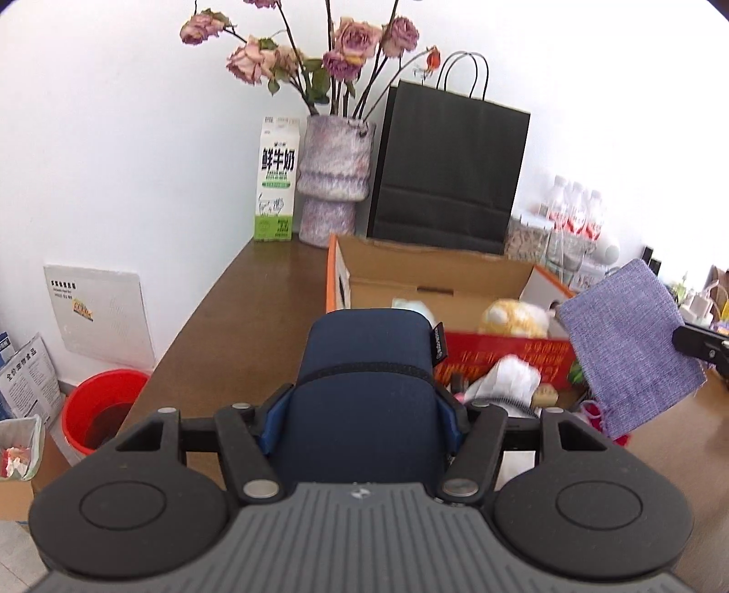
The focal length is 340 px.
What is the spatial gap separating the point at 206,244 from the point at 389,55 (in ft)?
1.839

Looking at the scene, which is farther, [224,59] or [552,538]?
[224,59]

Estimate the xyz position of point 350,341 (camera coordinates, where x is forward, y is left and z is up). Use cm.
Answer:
(13.5, 0.5, -1.4)

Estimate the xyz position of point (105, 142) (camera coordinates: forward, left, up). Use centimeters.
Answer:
(58.2, 62.4, 39.6)

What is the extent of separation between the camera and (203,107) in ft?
1.897

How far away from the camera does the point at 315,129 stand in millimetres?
521

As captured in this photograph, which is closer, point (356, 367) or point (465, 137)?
point (356, 367)

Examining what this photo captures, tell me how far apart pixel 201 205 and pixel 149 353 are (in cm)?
48.8

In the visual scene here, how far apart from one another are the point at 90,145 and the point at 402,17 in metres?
0.770

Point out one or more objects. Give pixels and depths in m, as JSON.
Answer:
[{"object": "navy zip case", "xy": [365, 388], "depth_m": 0.113}]

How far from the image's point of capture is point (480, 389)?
0.925ft

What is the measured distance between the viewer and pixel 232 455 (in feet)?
0.231

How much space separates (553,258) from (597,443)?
2.143 feet

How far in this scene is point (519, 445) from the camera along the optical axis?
0.092m

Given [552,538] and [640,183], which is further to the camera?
[640,183]

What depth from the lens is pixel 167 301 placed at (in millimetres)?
790

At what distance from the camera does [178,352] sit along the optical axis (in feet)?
1.008

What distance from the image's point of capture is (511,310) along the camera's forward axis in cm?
35.7
